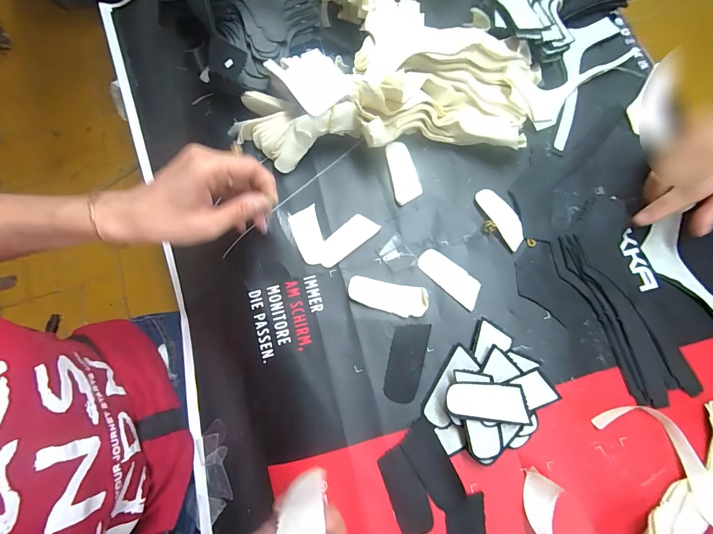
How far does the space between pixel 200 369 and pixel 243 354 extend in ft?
0.284

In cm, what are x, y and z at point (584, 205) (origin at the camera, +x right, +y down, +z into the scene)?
(23.6, -6.4, 36.1)

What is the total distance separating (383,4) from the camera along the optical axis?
1.236ft

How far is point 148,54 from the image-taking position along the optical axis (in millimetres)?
452

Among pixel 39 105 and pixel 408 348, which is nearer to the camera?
pixel 408 348

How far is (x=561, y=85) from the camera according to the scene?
1.275 feet

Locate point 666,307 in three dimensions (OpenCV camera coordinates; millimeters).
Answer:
(300, 39, 338)

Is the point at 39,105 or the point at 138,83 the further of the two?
the point at 39,105

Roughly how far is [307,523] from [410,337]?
17.2 centimetres

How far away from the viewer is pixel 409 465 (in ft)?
1.003

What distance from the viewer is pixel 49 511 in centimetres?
20.5

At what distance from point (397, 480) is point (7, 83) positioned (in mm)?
1805

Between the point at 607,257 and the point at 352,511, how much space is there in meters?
0.338

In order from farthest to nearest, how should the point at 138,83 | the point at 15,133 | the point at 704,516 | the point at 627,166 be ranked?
1. the point at 15,133
2. the point at 138,83
3. the point at 627,166
4. the point at 704,516

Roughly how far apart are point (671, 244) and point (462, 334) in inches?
9.10

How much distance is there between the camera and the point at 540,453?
31.0 centimetres

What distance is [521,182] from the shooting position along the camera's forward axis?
1.196ft

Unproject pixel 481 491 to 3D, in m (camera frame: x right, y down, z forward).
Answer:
(0.109, 0.197, 0.305)

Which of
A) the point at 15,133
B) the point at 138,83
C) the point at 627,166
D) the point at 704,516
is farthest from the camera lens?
the point at 15,133

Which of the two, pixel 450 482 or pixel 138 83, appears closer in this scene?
pixel 450 482

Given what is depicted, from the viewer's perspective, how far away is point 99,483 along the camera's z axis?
0.245m

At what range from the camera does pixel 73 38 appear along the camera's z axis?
129.5cm

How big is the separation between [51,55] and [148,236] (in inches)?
62.79
